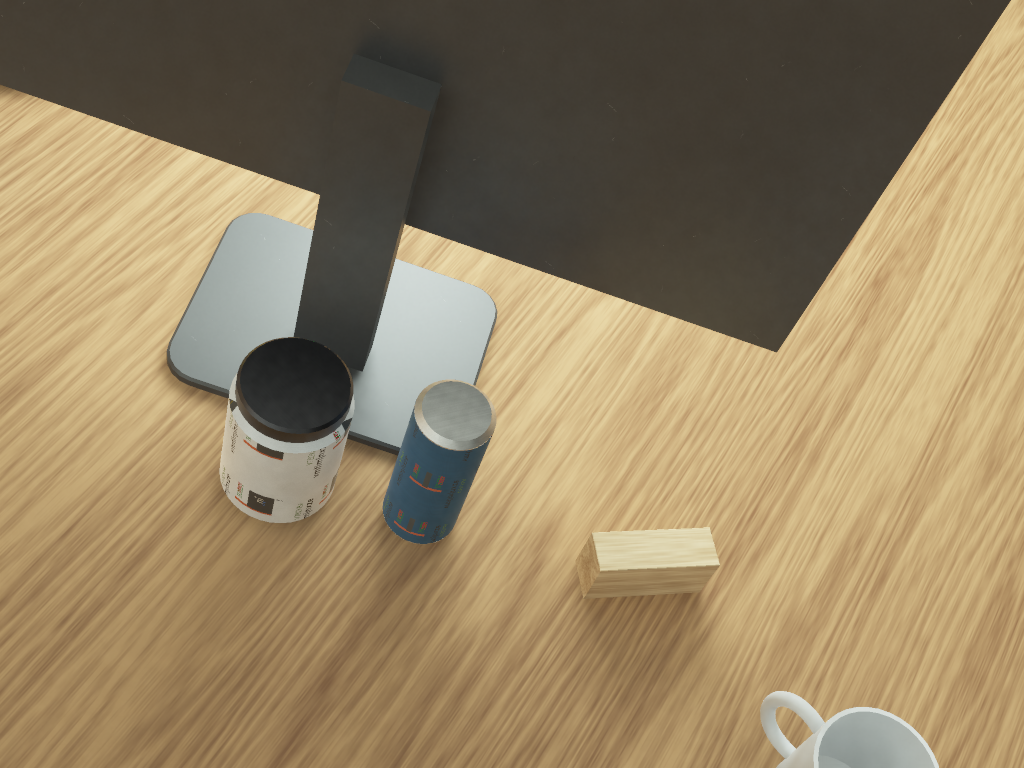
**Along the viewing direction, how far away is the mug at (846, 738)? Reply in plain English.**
It's 36.8 inches away.

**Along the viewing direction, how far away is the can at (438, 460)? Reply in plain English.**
It's 35.1 inches away.

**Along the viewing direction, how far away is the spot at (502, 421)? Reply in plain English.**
It's 41.7 inches away.

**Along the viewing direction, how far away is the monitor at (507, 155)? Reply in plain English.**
It's 34.5 inches away.

